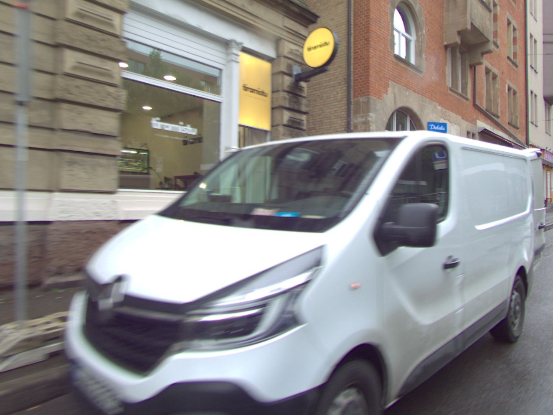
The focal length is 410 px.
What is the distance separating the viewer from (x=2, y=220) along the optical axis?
475 centimetres

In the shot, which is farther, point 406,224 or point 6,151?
point 6,151

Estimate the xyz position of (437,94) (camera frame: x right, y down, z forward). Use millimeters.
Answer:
(5643, -3856, 14878)

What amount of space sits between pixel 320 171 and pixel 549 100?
105ft

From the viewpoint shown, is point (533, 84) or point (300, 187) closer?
point (300, 187)

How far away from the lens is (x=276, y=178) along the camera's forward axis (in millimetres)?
4326

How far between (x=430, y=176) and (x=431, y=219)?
1.81 ft

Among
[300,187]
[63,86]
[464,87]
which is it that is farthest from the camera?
[464,87]

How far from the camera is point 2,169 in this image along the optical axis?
4746 millimetres

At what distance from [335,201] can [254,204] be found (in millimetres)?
672

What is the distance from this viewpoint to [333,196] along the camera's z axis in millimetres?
2559

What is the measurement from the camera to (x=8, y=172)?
4.81m

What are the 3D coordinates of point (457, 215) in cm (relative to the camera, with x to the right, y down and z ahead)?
(128, 4, 304)

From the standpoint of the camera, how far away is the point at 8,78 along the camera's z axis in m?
4.78

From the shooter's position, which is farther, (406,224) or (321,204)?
(406,224)

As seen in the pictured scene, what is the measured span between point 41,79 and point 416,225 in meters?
4.77

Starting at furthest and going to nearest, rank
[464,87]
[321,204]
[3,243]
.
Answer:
[464,87] → [3,243] → [321,204]

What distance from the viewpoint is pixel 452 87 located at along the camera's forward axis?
16.0 m

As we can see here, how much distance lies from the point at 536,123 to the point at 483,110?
10.7m

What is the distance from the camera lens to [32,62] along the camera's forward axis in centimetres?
294

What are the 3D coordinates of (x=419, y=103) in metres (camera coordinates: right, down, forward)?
(4.67, -3.30, 13.79)

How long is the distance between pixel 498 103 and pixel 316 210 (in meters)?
21.9

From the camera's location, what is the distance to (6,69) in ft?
15.6
